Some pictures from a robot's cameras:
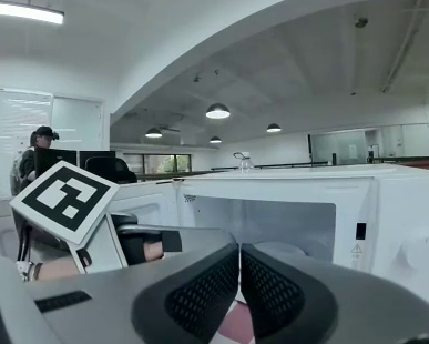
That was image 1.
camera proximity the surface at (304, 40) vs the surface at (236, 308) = surface at (236, 308)
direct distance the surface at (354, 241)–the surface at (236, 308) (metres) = 0.25
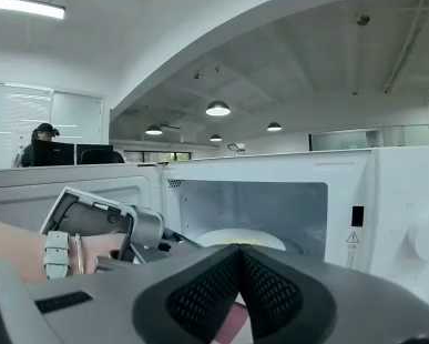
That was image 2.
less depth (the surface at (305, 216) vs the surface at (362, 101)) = surface at (305, 216)
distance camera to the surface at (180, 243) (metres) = 0.18
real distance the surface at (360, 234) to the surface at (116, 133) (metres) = 6.02
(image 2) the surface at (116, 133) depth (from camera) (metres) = 5.00
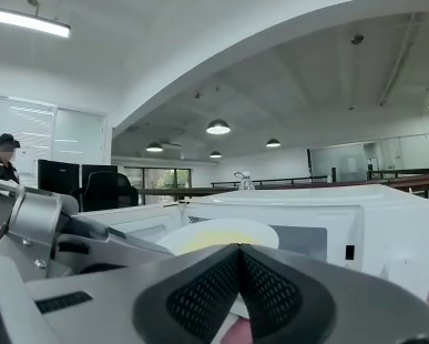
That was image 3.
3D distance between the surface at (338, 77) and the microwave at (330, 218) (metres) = 4.51
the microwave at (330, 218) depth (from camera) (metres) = 0.19
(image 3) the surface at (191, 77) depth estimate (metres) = 1.63
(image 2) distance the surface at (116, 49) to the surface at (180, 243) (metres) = 4.16
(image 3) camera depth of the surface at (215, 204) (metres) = 0.32
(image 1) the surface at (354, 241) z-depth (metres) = 0.15
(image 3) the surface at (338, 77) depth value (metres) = 2.93
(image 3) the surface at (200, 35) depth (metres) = 1.50
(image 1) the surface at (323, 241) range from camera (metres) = 0.37
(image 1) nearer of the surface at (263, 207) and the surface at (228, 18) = surface at (263, 207)
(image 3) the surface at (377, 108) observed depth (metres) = 3.42
